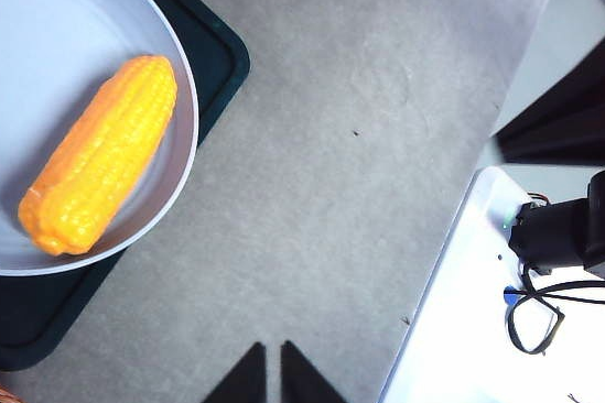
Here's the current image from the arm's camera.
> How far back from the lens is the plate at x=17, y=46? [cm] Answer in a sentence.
From the viewpoint of this photo, the plate at x=17, y=46 is 30.1 centimeters away.
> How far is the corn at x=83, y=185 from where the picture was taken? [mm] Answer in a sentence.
The camera sees the corn at x=83, y=185 at a depth of 264 millimeters.
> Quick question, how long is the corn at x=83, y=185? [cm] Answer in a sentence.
At full length, the corn at x=83, y=185 measures close to 13.7 centimeters.
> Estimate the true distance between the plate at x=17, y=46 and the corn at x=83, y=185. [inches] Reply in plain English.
Straight-line distance, the plate at x=17, y=46 to the corn at x=83, y=185: 4.3 inches.
